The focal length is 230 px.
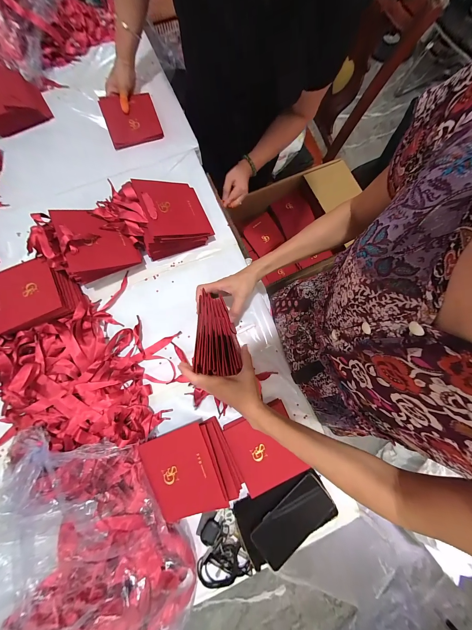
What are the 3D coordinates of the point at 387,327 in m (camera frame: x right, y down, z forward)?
(0.144, 0.012, 0.216)

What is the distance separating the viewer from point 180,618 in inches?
15.62

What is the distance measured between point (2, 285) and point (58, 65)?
0.74 m

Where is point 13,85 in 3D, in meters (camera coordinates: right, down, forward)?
(-0.640, -0.659, 0.656)

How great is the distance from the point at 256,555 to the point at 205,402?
0.30 metres

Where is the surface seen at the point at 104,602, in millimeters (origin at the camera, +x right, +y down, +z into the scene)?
(-207, 454, 360)

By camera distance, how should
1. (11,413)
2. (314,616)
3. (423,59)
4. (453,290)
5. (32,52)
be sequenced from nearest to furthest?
1. (453,290)
2. (11,413)
3. (32,52)
4. (314,616)
5. (423,59)

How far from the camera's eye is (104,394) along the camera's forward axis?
479 mm

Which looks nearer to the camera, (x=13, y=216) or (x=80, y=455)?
(x=80, y=455)

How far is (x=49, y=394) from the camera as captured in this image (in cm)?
44.9

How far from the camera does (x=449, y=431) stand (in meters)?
0.18

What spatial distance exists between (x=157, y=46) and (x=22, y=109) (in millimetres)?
831

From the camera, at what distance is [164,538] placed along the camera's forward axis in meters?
0.42

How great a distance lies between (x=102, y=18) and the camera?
0.76 meters

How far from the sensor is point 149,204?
1.611 feet

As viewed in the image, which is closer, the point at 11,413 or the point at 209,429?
the point at 209,429

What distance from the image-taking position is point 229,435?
483mm

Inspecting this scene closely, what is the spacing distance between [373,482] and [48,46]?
135.2 cm

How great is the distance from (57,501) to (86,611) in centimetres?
16.3

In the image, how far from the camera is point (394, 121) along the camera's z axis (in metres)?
1.63

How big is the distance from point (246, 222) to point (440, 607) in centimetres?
204.8

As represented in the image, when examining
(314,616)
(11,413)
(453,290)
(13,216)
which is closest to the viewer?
(453,290)

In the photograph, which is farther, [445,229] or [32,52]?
[32,52]
